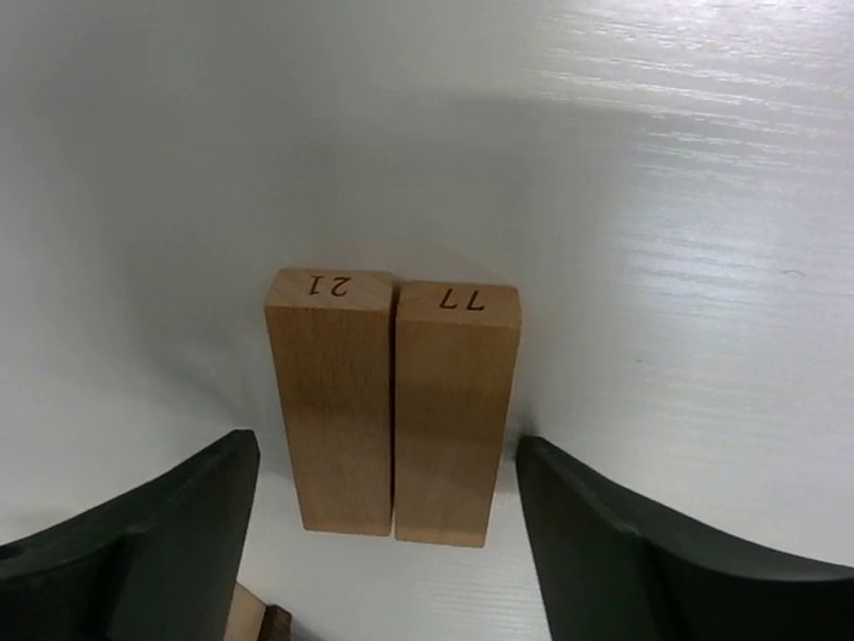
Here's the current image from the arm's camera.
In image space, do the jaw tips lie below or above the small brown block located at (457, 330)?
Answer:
Below.
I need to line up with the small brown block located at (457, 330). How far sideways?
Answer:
1.5 centimeters to the right.
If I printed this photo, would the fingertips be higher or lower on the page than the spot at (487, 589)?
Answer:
Higher.
